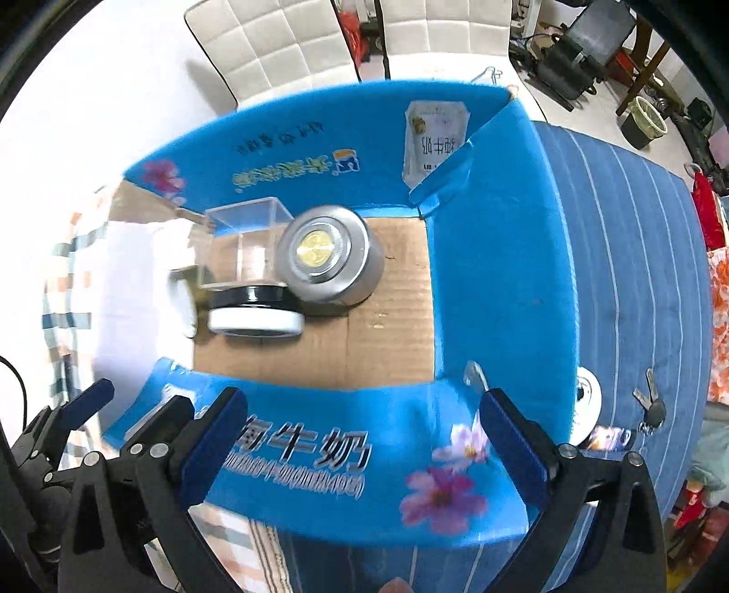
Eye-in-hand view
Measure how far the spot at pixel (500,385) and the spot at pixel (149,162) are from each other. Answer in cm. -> 29.2 cm
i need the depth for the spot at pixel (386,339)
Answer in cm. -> 20.5 cm
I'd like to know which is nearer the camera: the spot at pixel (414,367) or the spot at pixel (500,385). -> The spot at pixel (500,385)
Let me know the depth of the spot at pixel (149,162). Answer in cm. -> 14.9 cm
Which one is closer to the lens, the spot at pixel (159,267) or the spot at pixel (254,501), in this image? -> The spot at pixel (254,501)
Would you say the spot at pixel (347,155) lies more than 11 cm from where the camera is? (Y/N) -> Y
